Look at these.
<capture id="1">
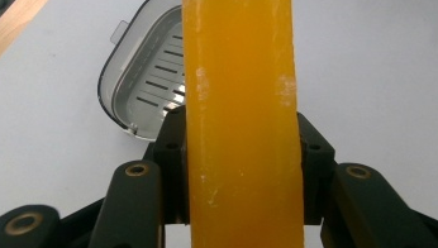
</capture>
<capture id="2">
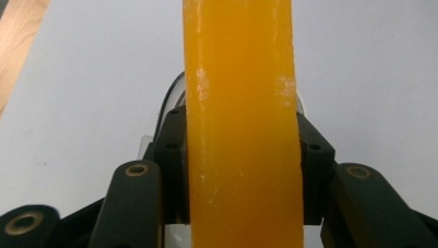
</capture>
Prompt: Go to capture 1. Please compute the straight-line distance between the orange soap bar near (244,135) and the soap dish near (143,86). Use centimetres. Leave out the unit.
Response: 16.5

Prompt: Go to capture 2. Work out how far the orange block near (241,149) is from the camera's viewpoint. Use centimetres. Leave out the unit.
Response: 7.8

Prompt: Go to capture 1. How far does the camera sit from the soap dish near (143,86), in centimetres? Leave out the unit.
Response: 22.4

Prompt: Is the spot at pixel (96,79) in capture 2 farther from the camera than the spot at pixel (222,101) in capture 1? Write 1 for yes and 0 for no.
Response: 1

